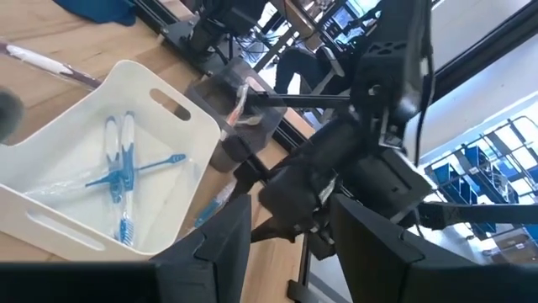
Query: How should the TCP move, along its own three axes, to reach the white tray at [50, 220]? Answer in cm.
Result: left by 16.2 centimetres / down by 5.1 centimetres / forward by 6.2 centimetres
